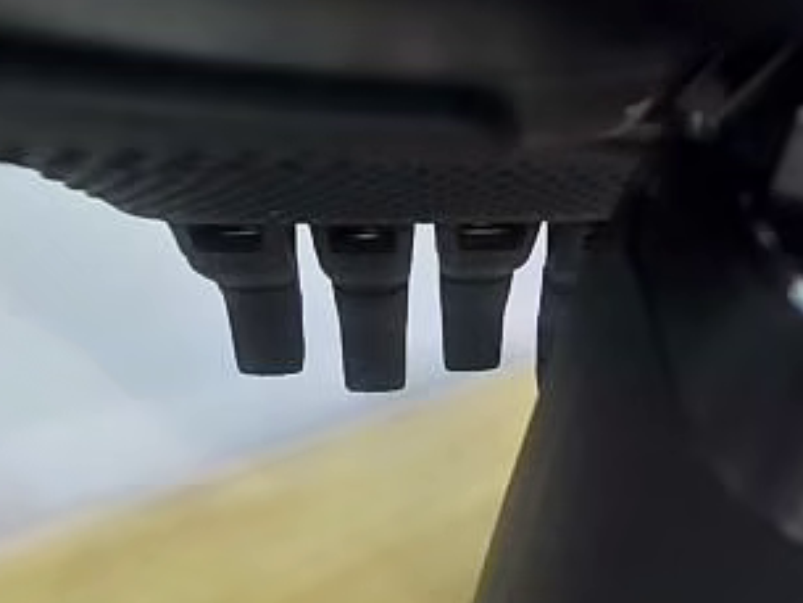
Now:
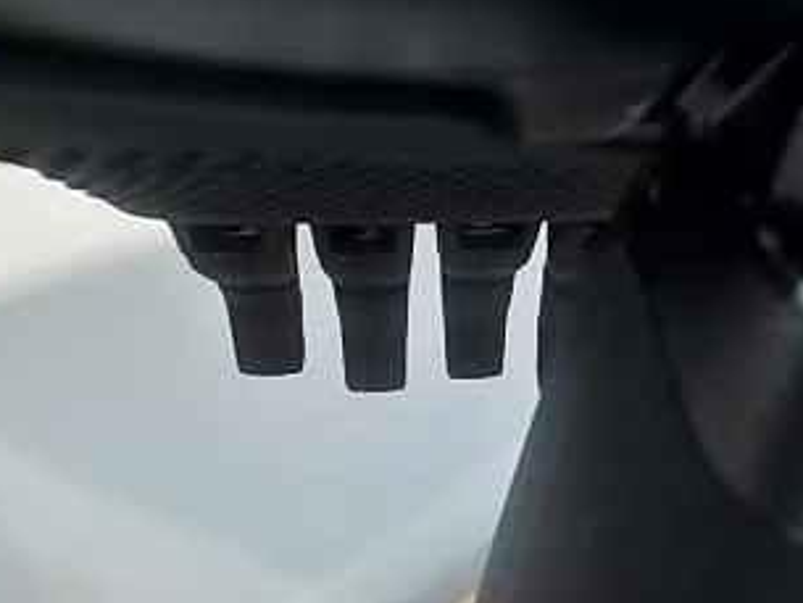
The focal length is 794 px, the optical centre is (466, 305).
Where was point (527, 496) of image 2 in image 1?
on the gripper
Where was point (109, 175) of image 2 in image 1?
on the gripper
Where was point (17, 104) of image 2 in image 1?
on the gripper
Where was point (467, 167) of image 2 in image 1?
on the gripper
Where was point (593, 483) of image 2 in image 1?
on the gripper
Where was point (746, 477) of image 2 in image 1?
on the gripper
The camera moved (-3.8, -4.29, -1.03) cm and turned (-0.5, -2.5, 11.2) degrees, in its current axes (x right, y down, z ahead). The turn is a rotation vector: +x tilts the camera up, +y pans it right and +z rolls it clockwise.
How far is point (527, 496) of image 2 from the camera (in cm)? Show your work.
In image 1: it moves with the camera, so can't triangulate
Estimated depth ≈ 7.2 cm
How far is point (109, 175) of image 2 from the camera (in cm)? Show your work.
In image 1: it moves with the camera, so can't triangulate
Estimated depth ≈ 6.9 cm
